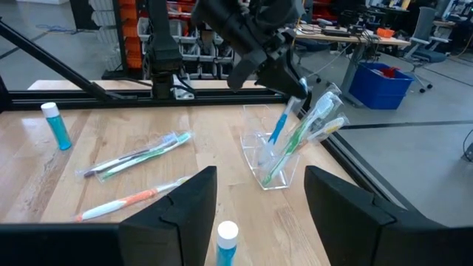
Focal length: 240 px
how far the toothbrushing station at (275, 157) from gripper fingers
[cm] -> About 30.9 cm straight-line.
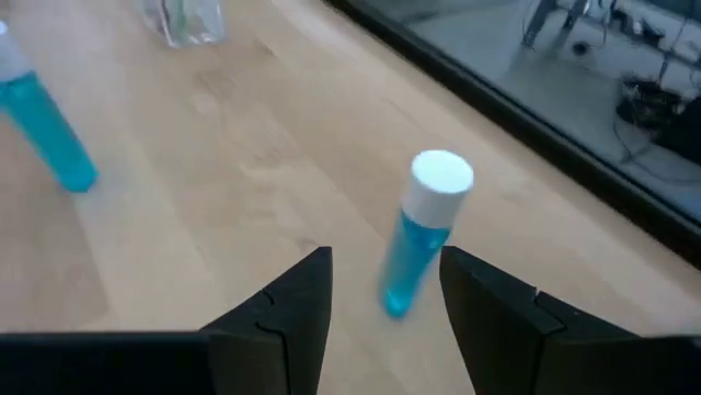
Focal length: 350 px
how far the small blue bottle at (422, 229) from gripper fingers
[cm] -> About 3.0 cm straight-line.
